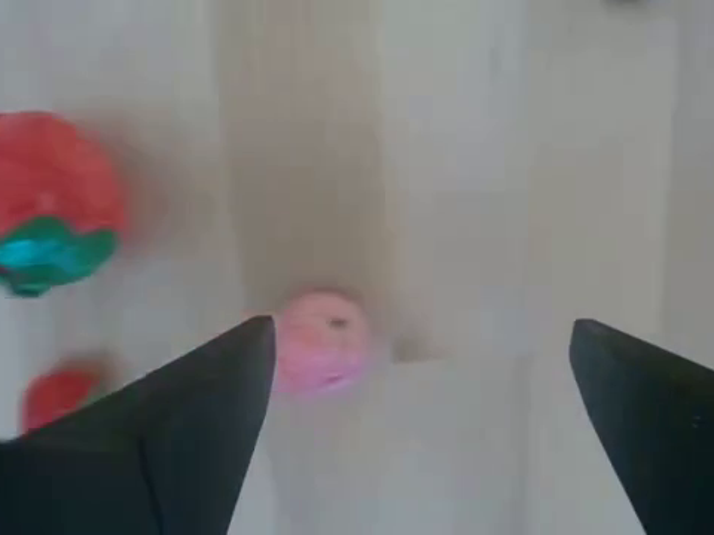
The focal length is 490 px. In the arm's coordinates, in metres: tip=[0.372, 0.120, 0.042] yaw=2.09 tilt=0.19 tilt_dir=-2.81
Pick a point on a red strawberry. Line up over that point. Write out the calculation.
Red strawberry: pixel (14, 201)
Where the gripper would land: (412, 296)
Offset right in the image ≈ -0.098 m
Offset up in the image ≈ 0.033 m
Image right, in the arm's axes = (cos(yaw), sin(yaw)) = (cos(2.09), sin(2.09)) = (-0.496, 0.868)
Image up, in the arm's axes = (-sin(yaw), cos(yaw)) = (-0.868, -0.496)
Move = offset right × image right + offset up × image up = -0.098 × (-0.496, 0.868) + 0.033 × (-0.868, -0.496) = (0.020, -0.101) m
Target = tip + move = (0.372, 0.120) + (0.020, -0.101) = (0.392, 0.019) m
Distance to move = √(0.020² + (-0.101)²) = 0.103 m
Lined up already (within 0.02 m)? 0.103 ≥ 0.02, so no
